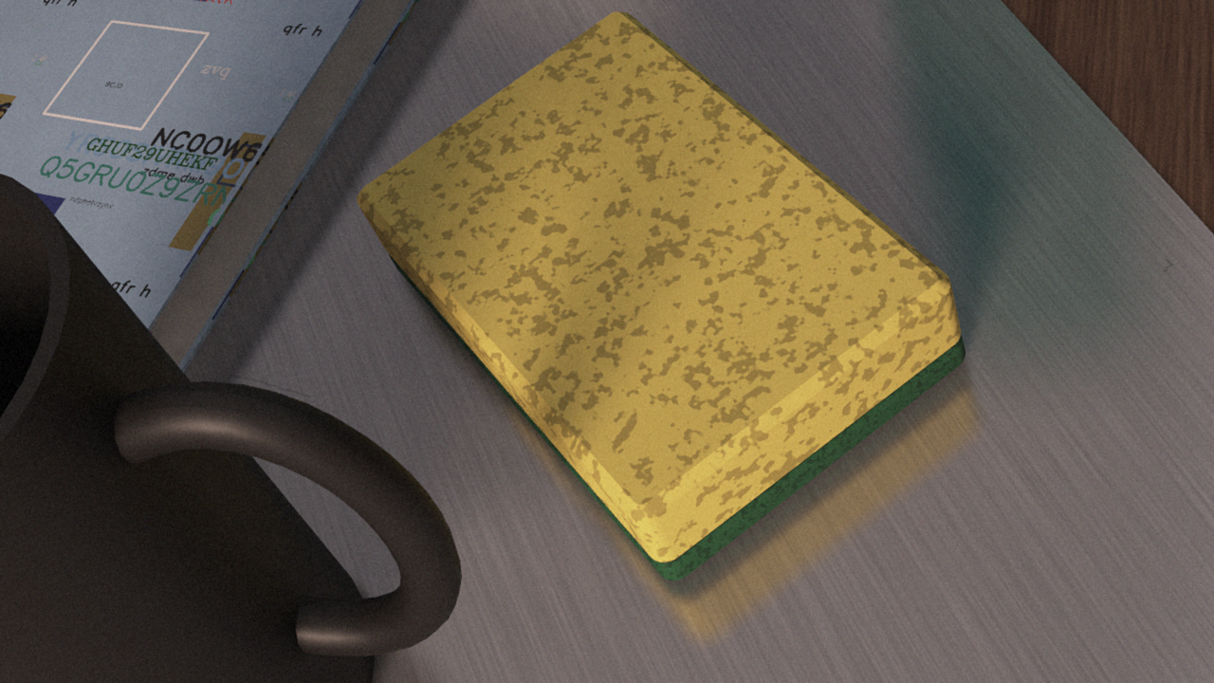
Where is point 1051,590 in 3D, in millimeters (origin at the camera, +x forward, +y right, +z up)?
(302, 77, -43)

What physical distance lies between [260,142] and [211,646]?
15.6 cm

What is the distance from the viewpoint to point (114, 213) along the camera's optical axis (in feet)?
1.324

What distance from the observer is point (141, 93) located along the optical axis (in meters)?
0.427

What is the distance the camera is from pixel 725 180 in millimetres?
345

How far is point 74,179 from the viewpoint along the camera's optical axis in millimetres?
415

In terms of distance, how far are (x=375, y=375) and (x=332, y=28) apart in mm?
96

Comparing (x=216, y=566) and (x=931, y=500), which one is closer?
(x=216, y=566)

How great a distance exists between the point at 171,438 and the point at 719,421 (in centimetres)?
10.2

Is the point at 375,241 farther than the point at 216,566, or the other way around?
the point at 375,241

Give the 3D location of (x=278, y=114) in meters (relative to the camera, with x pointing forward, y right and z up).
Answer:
(0.408, -0.076, 0.053)

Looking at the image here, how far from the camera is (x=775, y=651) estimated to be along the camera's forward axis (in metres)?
0.310

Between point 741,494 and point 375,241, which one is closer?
point 741,494

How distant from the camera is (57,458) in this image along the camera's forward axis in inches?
9.57

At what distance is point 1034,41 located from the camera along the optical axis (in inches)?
14.86

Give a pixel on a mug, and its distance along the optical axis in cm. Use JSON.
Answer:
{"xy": [183, 525], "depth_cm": 27.0}

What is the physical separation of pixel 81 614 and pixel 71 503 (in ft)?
0.063

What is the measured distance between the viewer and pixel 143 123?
420mm
